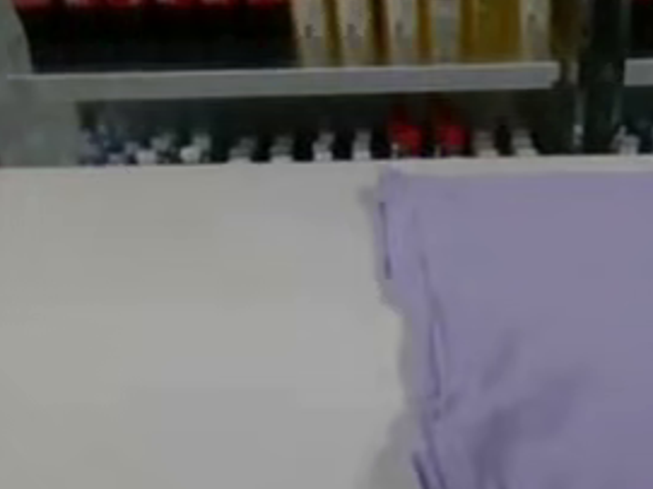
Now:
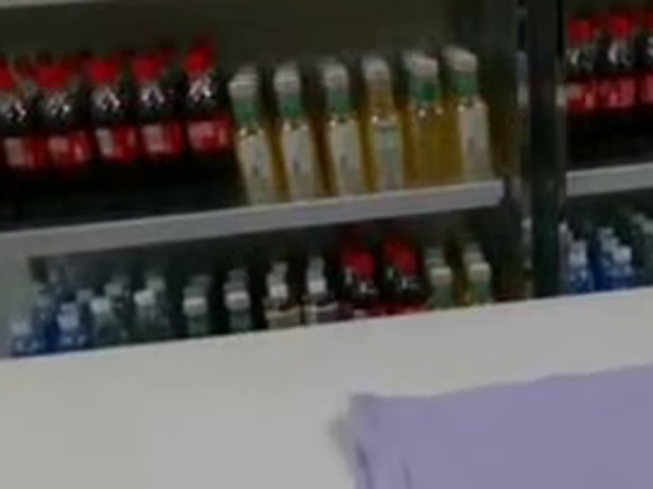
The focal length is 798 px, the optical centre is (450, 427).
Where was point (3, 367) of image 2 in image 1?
[55, 173]
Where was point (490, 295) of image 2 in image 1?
hidden
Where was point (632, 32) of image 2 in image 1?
out of view
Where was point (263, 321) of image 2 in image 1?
hidden
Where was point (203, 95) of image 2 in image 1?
out of view
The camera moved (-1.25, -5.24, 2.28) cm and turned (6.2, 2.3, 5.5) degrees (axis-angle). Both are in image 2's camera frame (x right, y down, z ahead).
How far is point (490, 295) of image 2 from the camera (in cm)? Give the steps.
Same point in image 1: hidden, so can't triangulate
Estimated depth ~ 145.6 cm
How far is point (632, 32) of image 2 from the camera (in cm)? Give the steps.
Same point in image 1: out of view, so can't triangulate
Estimated depth ~ 131.8 cm
